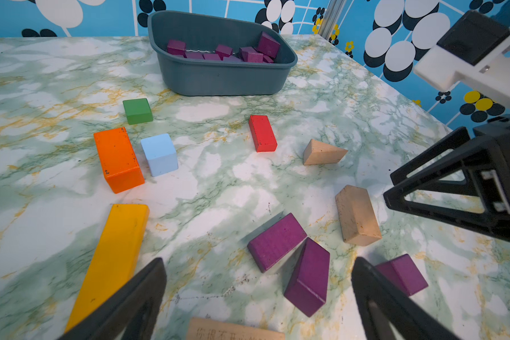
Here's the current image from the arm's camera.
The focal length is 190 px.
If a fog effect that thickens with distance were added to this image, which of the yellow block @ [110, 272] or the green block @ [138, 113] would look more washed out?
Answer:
the green block
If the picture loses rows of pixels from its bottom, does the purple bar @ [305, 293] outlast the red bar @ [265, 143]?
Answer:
no
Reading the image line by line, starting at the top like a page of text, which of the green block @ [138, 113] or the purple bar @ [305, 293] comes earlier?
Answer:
the green block
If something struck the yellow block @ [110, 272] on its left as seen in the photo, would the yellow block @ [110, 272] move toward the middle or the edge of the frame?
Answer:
the middle
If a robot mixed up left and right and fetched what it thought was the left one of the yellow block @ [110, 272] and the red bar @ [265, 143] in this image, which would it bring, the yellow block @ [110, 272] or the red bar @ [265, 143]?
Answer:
the red bar
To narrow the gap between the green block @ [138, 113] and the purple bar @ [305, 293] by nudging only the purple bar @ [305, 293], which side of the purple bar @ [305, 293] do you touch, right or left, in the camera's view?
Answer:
right
